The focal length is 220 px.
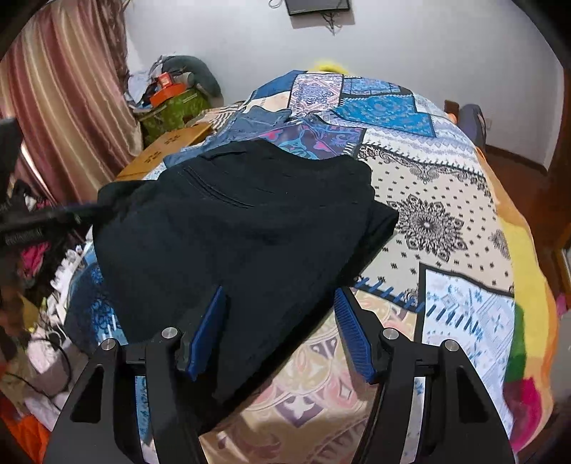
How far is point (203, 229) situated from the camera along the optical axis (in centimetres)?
15.4

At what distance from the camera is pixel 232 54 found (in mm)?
1196

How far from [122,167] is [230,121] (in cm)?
125.1

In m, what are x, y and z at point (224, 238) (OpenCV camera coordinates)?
(-0.038, 0.001, 0.148)

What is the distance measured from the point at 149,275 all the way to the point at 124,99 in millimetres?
1974

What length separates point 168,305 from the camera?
0.394ft

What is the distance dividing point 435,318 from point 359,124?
1.268 feet

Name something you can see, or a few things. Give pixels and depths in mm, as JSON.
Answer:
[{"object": "patchwork bedspread", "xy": [446, 221], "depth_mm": 204}, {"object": "green bag", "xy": [174, 106], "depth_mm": 1243}]

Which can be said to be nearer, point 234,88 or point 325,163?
point 325,163

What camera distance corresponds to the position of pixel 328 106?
558mm

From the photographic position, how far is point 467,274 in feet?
0.495

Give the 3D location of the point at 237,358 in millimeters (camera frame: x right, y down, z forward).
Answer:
(-21, 58, 94)

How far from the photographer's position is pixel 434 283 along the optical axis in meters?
0.150

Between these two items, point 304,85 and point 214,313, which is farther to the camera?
point 304,85

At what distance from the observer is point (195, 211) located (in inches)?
6.44

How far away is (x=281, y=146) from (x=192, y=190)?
21.1cm

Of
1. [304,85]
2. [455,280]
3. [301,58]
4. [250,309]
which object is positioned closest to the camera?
[250,309]

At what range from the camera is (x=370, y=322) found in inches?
3.18
